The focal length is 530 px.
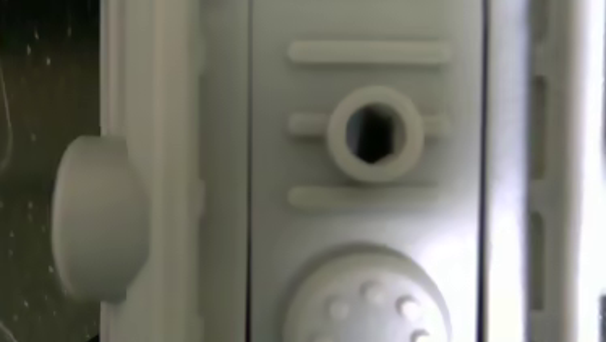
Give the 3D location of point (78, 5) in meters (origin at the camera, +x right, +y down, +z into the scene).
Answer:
(-0.044, -0.032, 0.103)

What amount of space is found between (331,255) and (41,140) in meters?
0.074

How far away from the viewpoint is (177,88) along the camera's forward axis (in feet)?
0.173

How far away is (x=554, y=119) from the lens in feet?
0.186

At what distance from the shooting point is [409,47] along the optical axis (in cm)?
5.6

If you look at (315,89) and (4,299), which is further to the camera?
(4,299)

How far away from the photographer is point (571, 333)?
0.054m

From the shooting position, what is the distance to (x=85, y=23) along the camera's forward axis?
4.06 inches

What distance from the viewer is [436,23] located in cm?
5.7

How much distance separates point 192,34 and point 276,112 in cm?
1.1

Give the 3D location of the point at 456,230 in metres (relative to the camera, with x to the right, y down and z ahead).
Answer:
(0.016, 0.006, 0.056)

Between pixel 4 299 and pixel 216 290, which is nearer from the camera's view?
pixel 216 290

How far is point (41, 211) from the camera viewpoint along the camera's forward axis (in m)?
0.101

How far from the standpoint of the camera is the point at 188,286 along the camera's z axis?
2.04 inches

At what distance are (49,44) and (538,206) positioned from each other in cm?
9.2
